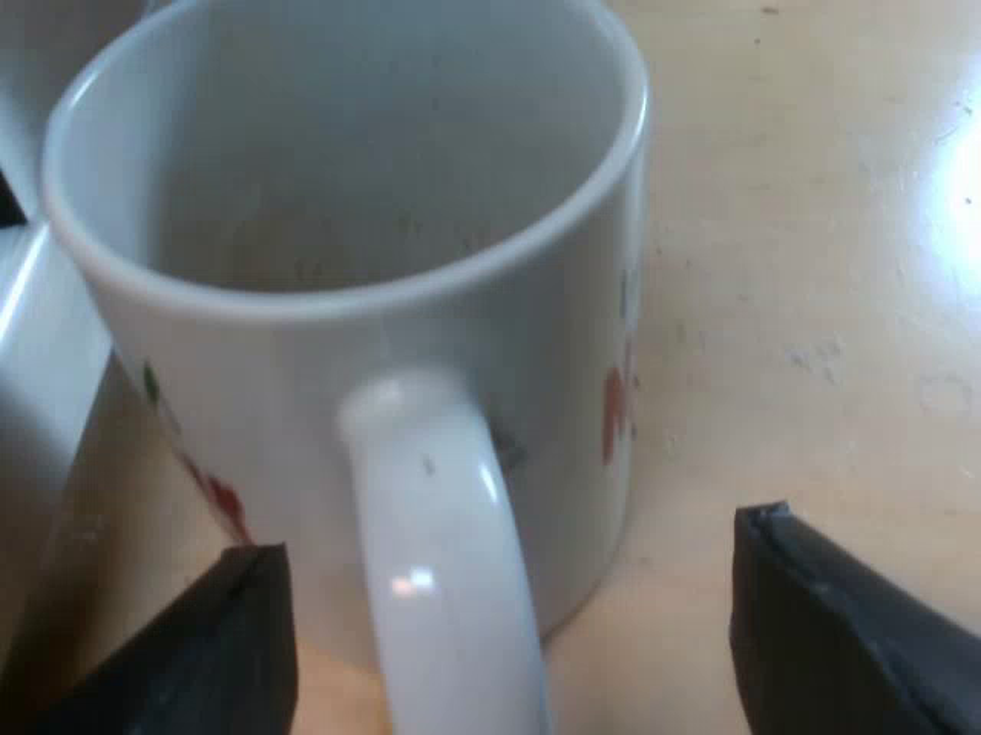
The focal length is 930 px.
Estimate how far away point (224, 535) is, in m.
0.194
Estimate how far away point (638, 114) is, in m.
0.123
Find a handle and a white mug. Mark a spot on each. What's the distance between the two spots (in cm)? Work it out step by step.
Handle: at (448, 581), depth ≈ 9.5 cm
White mug: at (348, 221), depth ≈ 17.5 cm
Gap across the image ≈ 5.6 cm
Depth gap = 17.5 − 9.5 = 8.0 cm
Total distance = √(gap across the image² + depth gap²) = √(5.6² + 8.0²) = 9.8 cm
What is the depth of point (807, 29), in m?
0.308
